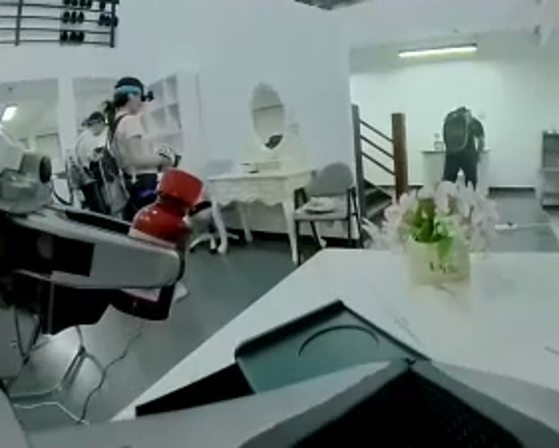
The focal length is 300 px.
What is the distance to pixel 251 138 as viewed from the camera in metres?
3.230

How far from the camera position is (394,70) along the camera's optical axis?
4.395m

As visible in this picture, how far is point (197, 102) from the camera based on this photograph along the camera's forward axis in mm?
3564

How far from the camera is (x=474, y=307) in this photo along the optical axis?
383mm

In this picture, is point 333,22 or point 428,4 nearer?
point 333,22

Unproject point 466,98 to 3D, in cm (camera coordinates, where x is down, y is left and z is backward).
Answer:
(-199.2, -270.6, -377.9)

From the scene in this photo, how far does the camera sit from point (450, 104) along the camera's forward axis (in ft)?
13.021

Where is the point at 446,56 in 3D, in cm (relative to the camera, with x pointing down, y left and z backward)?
(-267.2, -237.5, -380.5)

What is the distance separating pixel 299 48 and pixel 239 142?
3.797ft

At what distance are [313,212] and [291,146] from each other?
0.781 metres

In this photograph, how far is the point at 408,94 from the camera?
14.271ft

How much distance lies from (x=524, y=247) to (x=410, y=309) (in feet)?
8.059

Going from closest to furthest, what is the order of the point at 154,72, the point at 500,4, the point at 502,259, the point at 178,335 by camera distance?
the point at 502,259
the point at 178,335
the point at 500,4
the point at 154,72

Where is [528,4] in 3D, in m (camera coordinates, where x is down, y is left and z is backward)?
(-2.588, -2.515, -2.127)

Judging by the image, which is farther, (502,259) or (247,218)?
(247,218)

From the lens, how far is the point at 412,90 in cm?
429.5

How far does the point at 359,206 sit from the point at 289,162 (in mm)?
746

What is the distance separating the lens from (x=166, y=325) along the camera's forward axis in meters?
2.194

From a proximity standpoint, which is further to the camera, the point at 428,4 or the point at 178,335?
the point at 428,4

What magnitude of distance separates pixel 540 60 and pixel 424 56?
182.7cm

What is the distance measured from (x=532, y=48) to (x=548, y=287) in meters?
4.767

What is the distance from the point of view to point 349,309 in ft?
1.177

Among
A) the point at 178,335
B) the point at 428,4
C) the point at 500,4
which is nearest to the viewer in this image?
the point at 178,335
